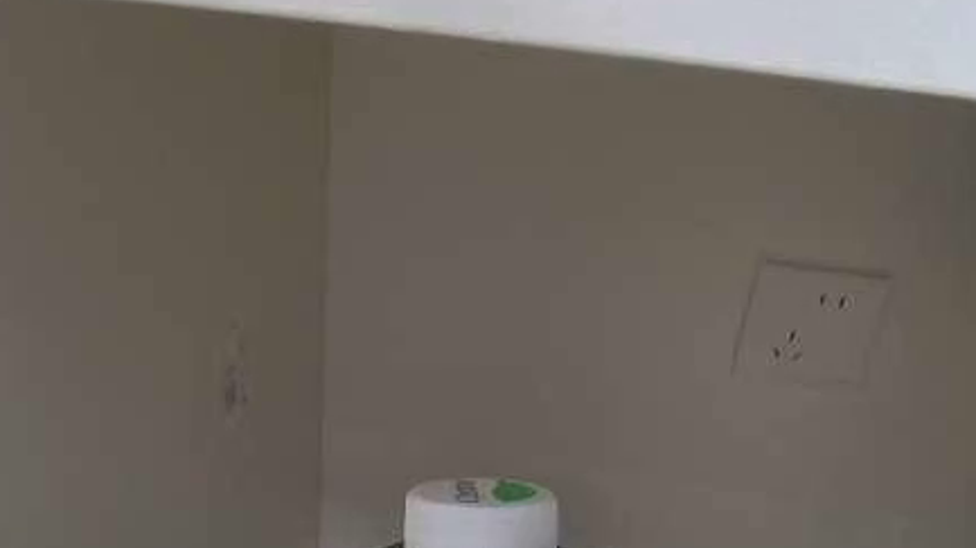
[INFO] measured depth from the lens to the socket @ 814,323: 0.556 m
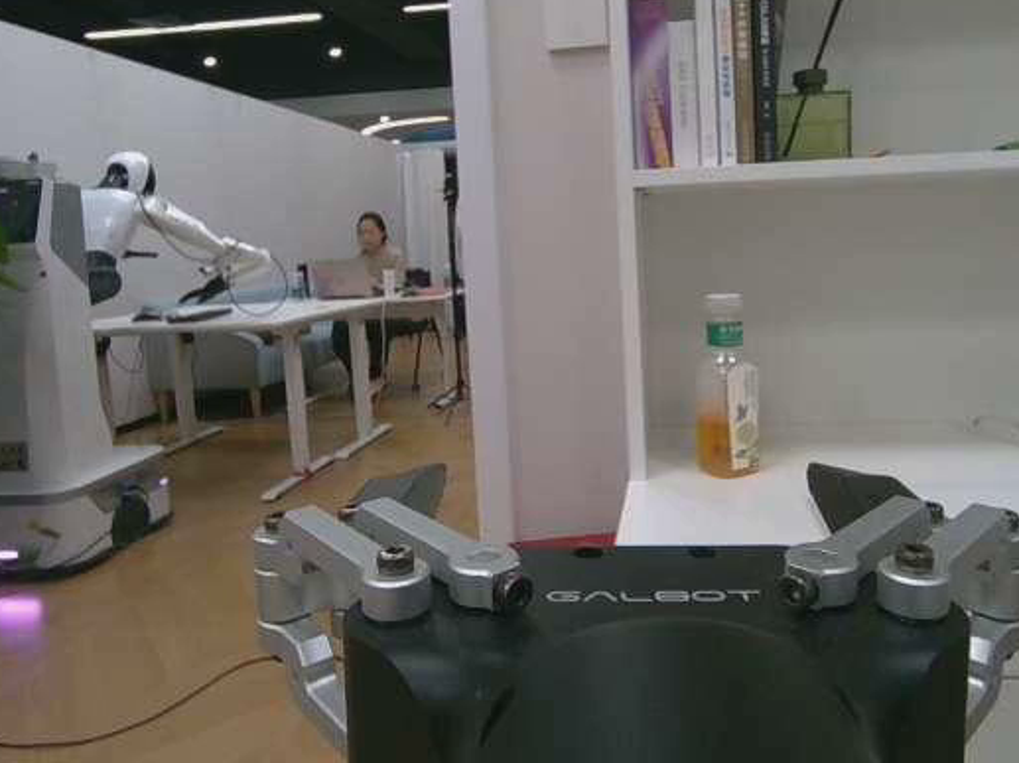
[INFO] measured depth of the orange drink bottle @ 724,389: 0.856 m
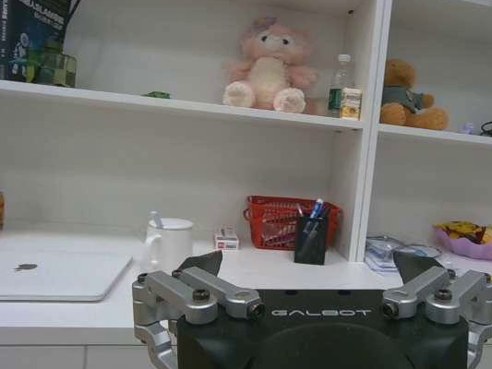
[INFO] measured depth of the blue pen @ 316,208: 0.892 m
